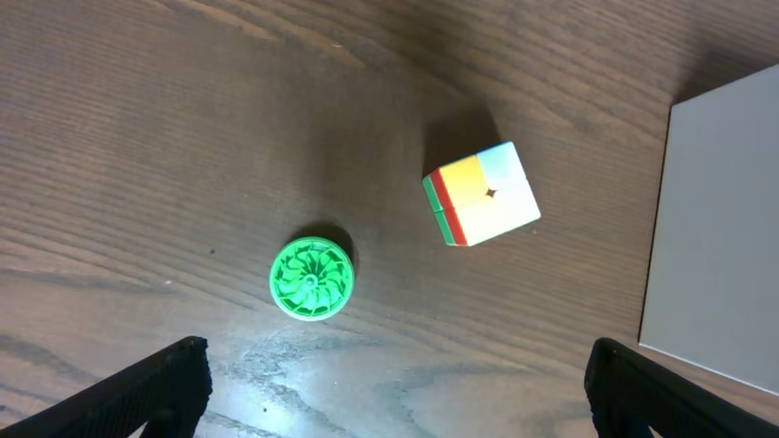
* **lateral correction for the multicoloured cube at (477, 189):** right
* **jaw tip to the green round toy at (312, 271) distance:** 15.4 cm
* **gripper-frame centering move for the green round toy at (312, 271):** 4.8 cm left / 6.2 cm down
